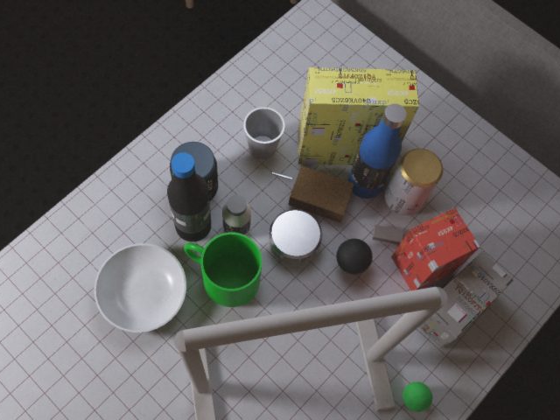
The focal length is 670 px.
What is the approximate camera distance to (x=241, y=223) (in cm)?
102.2

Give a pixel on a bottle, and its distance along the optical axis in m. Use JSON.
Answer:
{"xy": [378, 154], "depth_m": 0.990}

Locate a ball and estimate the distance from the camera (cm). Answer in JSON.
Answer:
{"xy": [417, 396], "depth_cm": 96.8}

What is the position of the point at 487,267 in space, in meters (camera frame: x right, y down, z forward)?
(0.311, 0.086, 1.010)

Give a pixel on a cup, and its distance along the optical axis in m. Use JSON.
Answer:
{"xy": [263, 130], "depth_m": 1.144}

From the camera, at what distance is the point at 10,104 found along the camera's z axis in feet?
7.242

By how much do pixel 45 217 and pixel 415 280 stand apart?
604 millimetres

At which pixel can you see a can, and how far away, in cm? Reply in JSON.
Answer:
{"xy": [295, 236], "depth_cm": 105.7}

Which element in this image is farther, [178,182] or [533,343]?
[533,343]

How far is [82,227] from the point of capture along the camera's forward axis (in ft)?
3.535

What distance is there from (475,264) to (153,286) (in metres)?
0.495

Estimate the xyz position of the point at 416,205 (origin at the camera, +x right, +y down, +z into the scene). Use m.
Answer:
(0.220, -0.008, 1.079)

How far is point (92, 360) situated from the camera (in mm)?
999

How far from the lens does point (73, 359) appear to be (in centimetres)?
99.7

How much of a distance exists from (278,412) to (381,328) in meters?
0.206

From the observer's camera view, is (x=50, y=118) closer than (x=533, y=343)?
No

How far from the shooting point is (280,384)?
3.291 feet

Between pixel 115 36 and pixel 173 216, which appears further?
pixel 115 36

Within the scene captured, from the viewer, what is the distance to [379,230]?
109.5cm

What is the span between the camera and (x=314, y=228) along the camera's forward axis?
1.064 metres

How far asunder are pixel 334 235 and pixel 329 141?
156 mm
